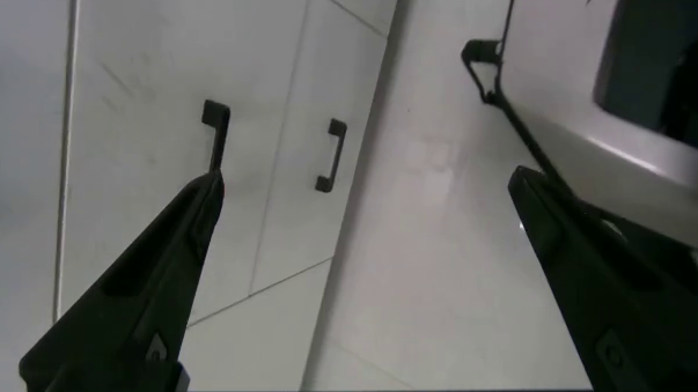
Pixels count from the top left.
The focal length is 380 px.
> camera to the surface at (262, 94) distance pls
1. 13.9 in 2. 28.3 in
1. 13.9 in
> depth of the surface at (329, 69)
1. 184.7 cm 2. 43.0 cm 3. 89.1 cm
2. 43.0 cm
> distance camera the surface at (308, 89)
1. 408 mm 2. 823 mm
1. 408 mm
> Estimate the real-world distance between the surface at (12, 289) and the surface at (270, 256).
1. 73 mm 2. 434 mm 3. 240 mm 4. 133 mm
3. 240 mm
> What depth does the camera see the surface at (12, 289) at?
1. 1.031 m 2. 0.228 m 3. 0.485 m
2. 0.228 m
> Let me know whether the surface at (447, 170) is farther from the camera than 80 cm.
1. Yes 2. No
2. No
